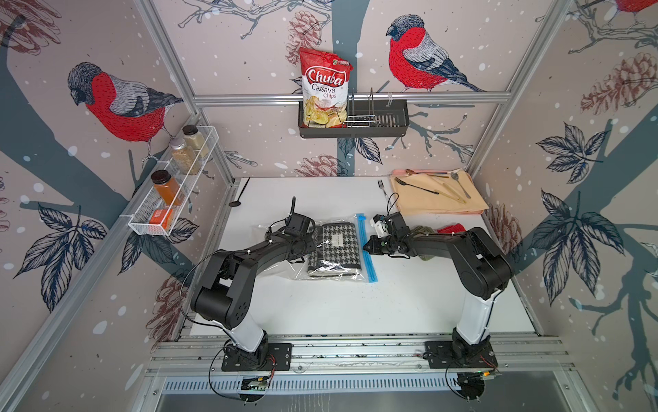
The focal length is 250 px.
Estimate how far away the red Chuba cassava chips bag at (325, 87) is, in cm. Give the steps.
Endpoints: (302, 87), (348, 87)
True span ≈ 15.1 cm
Span in pixels = 348 - 302 = 46 px
Depth = focal length · true span / span in pixels = 250 · 15.1 / 46 = 82.1 cm
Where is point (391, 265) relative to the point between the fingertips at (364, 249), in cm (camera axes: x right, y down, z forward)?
9.3, 4.9, -5.5
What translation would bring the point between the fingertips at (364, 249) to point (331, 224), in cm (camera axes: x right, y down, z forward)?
-13.1, -9.5, 3.6
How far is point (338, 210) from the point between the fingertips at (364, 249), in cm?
21.0
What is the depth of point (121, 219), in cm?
63.7
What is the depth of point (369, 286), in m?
0.88
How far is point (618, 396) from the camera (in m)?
0.62
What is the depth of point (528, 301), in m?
0.89
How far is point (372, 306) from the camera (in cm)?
85.8
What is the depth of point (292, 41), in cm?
83.8
